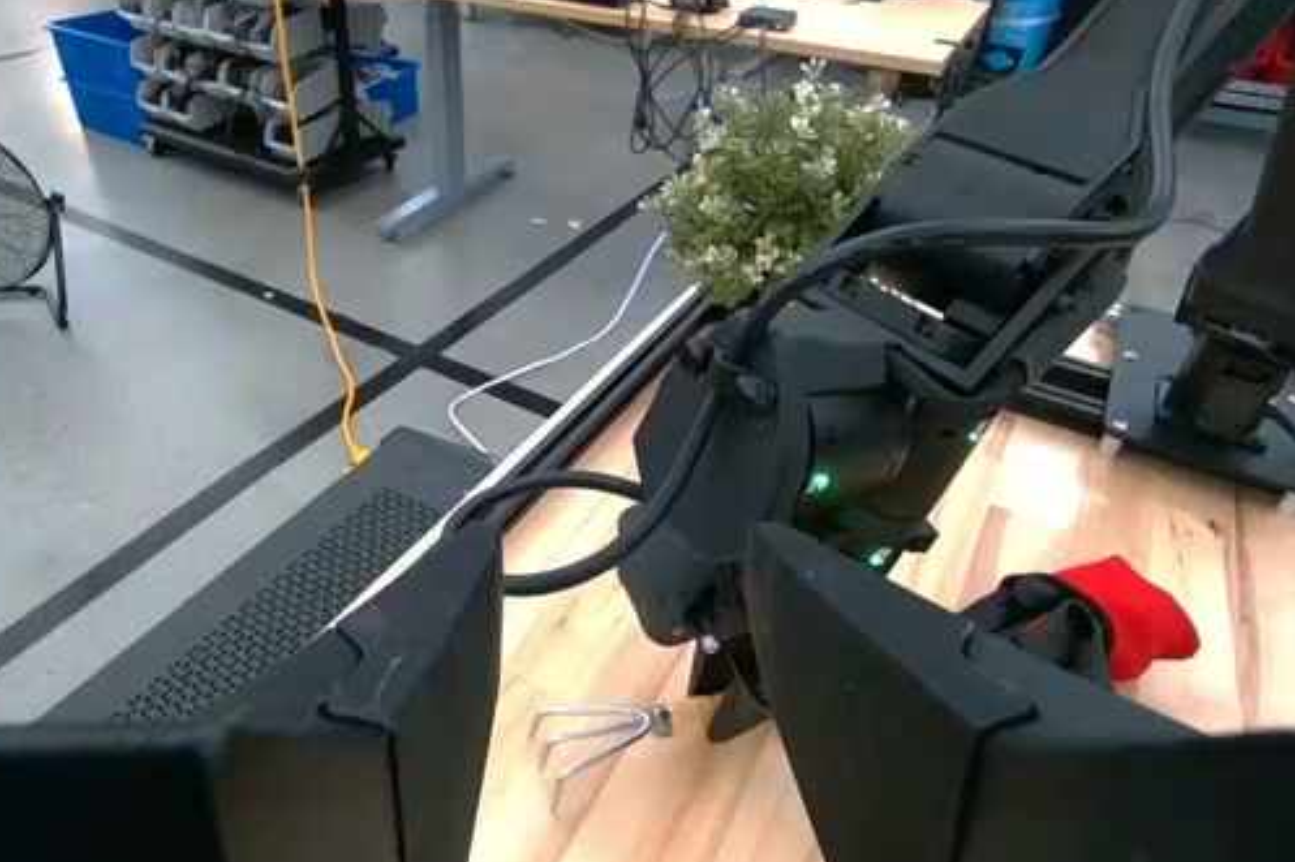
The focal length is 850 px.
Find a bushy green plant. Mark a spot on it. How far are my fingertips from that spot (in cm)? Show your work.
Where the fingertips would meet: pixel (632, 569), depth ~ 11.0 cm
Bushy green plant: pixel (798, 144), depth ~ 52.2 cm
Ahead = object depth - fingertip depth = 52.2 - 11.0 = 41.2 cm
Right of the fingertips ~ 14.2 cm
Down from the fingertips ~ -19.1 cm
Distance = sqrt(ahead**2 + right**2 + down**2) = sqrt(41.2**2 + 14.2**2 + (-19.1)**2) = 47.6 cm
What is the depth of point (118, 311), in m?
2.380
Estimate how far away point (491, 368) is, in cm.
219.1
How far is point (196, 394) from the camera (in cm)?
208.3
